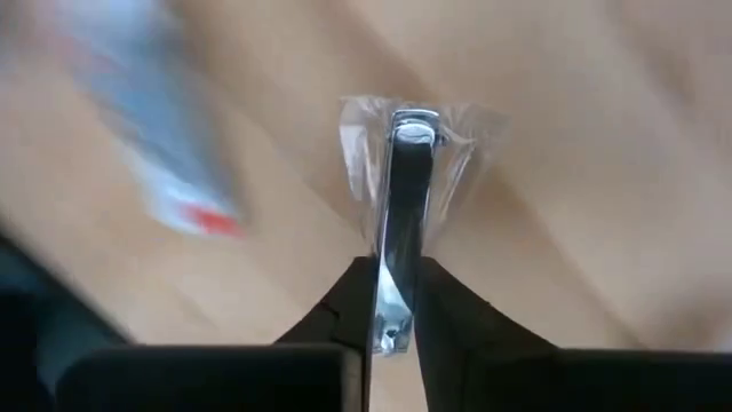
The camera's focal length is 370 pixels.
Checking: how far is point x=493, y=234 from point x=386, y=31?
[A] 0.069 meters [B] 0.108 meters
[A] 0.069 meters

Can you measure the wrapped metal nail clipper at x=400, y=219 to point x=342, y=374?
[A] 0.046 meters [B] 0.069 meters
[B] 0.069 meters

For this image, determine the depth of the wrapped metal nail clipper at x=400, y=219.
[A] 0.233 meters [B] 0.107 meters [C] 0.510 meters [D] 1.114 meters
[B] 0.107 meters

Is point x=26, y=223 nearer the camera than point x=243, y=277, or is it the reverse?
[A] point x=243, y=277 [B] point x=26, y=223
[A] point x=243, y=277

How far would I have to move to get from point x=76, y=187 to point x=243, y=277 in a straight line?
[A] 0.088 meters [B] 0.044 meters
[A] 0.088 meters

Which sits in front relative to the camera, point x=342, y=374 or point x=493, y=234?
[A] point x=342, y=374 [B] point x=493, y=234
[A] point x=342, y=374

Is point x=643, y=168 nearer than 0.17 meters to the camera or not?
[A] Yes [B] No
[A] Yes

